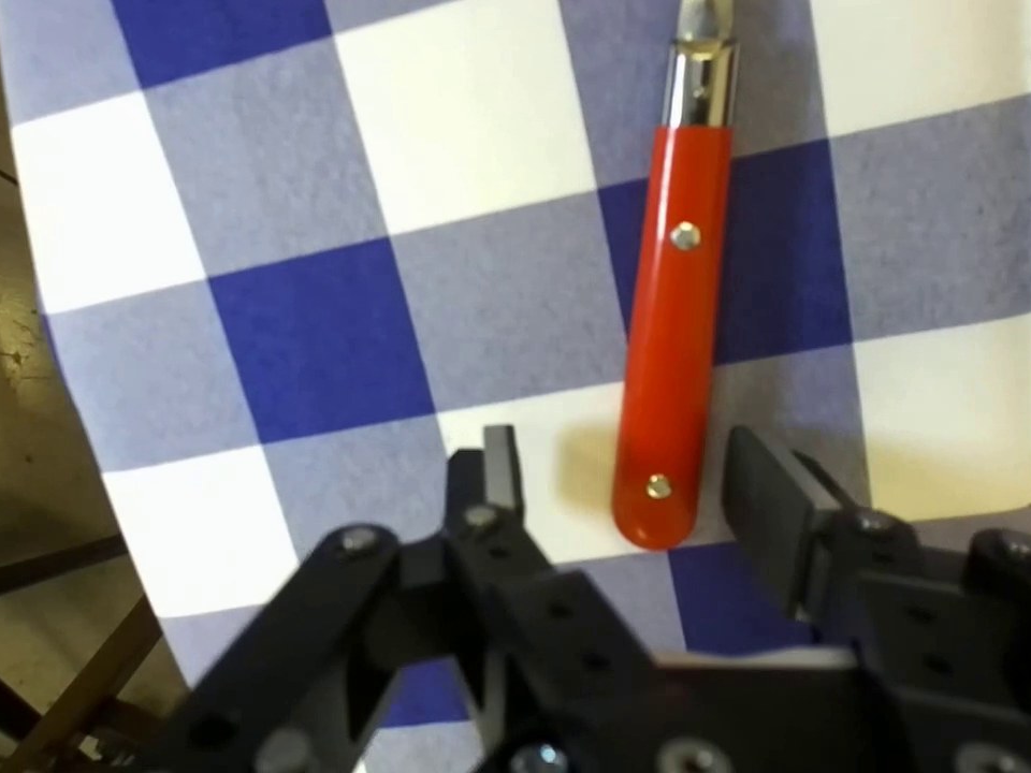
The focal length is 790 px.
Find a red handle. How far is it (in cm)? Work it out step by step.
Location: (672, 323)
Edges: (650, 549), (693, 126)
Size in the image = √((693 − 650)² + (549 − 126)²) = 425 px
Real size ≈ 8.8 cm
Depth = focal length × real size ÷ size in the image = 790 × 8.8 ÷ 425 = 16.4 cm
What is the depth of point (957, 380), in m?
0.16
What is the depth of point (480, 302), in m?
0.17
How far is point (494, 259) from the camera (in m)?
0.17
